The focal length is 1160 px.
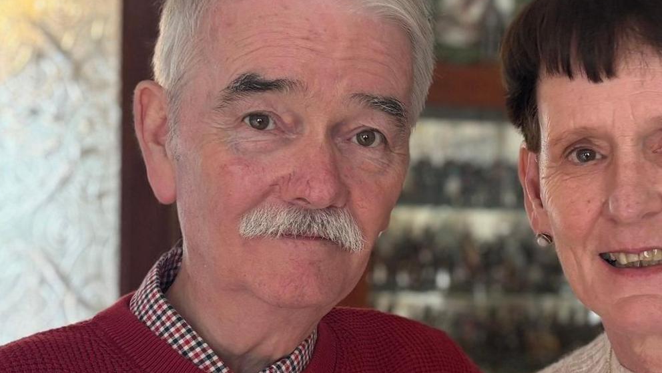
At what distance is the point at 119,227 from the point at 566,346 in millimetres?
1394

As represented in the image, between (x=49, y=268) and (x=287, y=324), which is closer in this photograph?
(x=287, y=324)

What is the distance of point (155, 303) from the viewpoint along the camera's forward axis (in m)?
1.51

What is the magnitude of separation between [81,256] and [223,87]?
2.03 metres

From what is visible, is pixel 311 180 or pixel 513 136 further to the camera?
pixel 513 136

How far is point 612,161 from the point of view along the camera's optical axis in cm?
132

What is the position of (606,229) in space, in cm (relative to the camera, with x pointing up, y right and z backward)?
(-5, 32, -132)

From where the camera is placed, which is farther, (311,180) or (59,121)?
(59,121)

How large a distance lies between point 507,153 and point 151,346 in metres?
2.23

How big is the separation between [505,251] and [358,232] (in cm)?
211

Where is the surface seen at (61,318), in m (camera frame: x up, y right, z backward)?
(-0.37, -0.76, -3.39)

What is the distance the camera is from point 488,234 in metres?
3.52

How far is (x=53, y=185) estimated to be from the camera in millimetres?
3383

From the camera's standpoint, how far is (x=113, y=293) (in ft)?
11.2

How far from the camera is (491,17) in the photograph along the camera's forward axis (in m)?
3.50

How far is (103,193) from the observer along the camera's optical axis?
11.2 feet

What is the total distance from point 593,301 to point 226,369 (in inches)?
18.4

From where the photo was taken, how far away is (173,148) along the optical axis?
1557mm

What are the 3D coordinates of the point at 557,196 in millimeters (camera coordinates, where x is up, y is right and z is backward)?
(-11, 272, -1375)

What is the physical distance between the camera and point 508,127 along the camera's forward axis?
11.5 ft

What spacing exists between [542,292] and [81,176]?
1407mm
